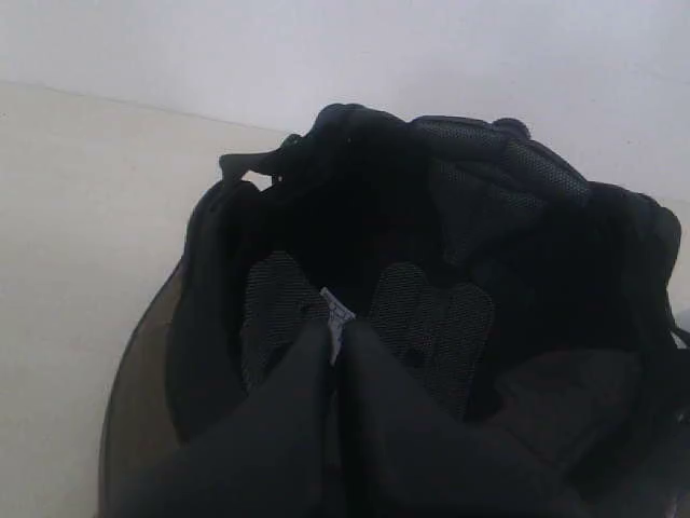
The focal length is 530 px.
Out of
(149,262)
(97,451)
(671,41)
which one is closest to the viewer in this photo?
(97,451)

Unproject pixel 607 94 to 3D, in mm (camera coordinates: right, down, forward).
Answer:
(304, -161, 615)

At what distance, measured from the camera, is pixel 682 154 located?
0.658m

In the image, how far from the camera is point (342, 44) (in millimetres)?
593

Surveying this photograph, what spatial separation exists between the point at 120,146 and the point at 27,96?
0.163 meters

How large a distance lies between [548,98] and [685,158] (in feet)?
0.647

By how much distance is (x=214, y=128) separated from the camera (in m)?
0.631

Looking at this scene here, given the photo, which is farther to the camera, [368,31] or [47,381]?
[368,31]

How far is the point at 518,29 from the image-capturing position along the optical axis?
1.888ft

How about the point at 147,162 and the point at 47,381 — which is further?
the point at 147,162

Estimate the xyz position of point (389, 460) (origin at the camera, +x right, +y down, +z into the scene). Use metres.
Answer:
(0.005, 0.026, 0.062)

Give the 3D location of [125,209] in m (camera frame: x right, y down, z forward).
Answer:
(-0.190, -0.022, 0.465)

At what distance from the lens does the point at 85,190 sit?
1.573 ft

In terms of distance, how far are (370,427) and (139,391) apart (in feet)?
0.910

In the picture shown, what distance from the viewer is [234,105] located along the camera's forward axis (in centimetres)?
63.9

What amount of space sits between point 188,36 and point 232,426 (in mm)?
599

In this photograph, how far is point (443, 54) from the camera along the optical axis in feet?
1.952

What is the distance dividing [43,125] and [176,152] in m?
0.144

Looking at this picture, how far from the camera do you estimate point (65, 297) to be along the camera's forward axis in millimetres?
368

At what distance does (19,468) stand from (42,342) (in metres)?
0.087

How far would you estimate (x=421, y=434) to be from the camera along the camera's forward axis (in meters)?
0.070

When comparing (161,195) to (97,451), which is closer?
(97,451)

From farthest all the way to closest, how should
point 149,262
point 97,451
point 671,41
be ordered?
1. point 671,41
2. point 149,262
3. point 97,451
